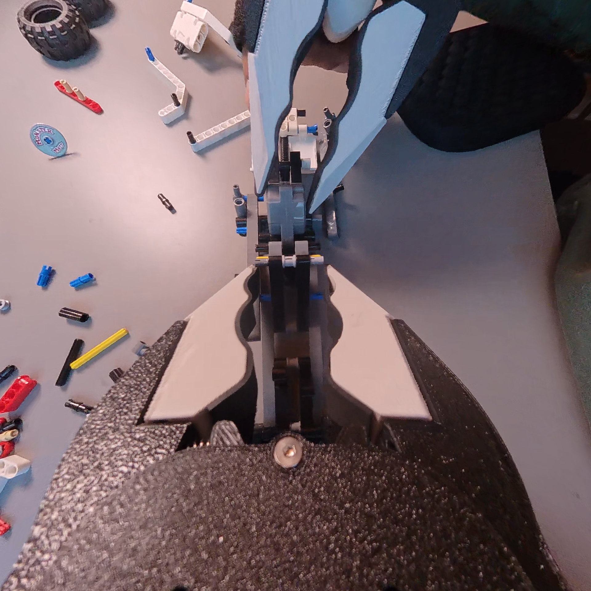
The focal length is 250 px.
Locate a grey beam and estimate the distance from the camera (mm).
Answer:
(332, 220), 198 mm

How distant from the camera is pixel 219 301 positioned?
105mm

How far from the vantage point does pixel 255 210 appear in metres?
0.185

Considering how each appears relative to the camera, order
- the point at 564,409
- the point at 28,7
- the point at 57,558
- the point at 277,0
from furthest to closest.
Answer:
the point at 28,7 → the point at 564,409 → the point at 277,0 → the point at 57,558

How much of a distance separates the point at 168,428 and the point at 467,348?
19.9 centimetres

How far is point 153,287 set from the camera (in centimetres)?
18.9

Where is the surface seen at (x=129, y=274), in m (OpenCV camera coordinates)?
(-0.128, -0.016, 0.191)

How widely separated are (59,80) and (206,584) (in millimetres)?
367

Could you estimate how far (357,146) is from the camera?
13.6cm

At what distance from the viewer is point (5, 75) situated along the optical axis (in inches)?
9.53

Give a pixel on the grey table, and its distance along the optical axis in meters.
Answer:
[416, 255], 0.201 meters

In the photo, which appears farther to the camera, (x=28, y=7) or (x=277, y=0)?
(x=28, y=7)

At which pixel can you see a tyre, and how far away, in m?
(54,30), 0.228 m

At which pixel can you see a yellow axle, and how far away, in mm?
(99,348), 171 mm

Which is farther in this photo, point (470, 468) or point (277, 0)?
point (277, 0)

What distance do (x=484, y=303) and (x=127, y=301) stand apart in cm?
27.1

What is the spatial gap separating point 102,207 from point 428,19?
24.5cm

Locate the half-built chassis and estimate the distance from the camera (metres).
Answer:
(289, 287), 0.154 metres

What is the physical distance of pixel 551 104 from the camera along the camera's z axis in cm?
22.6

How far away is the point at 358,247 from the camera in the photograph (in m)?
0.202

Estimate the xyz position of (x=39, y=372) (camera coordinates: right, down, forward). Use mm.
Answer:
(-174, 53, 169)

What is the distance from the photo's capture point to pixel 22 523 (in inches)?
5.73
